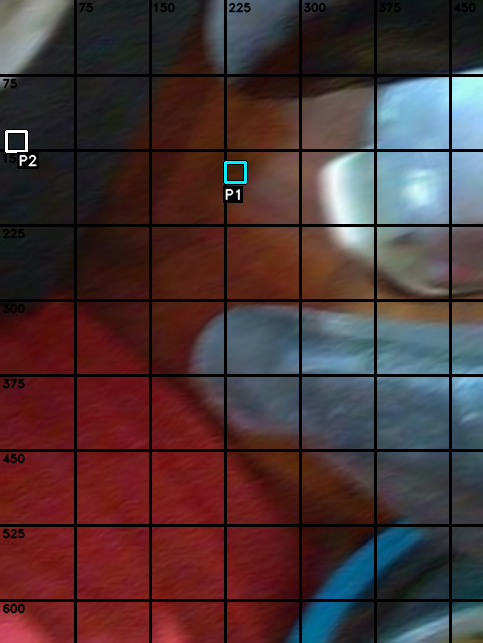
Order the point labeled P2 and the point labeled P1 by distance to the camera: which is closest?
point labeled P2
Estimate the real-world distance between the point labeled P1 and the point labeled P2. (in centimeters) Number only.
21
